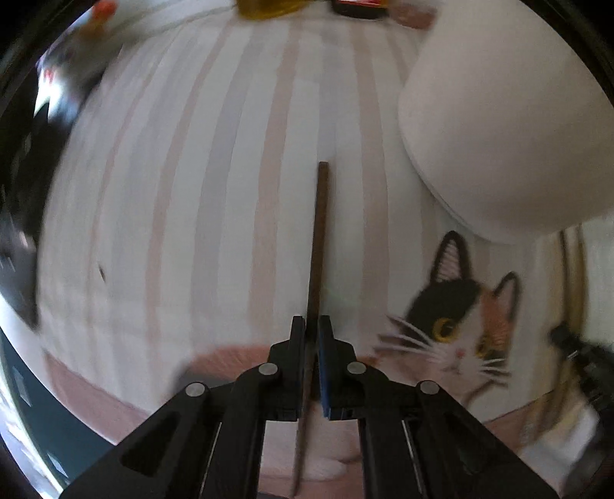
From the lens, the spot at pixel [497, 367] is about 11.1 cm away.
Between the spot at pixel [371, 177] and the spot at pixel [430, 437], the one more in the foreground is the spot at pixel [430, 437].
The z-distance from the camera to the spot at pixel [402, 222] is 12.2 cm.
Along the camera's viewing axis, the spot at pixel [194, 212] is 12.7 cm out.
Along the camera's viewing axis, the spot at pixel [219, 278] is 12.3 cm out.
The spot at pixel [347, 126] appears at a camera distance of 12.9 cm.
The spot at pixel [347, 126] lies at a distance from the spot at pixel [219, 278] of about 12.0 cm.
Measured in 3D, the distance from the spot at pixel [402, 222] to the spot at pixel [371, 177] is 3.1 cm.
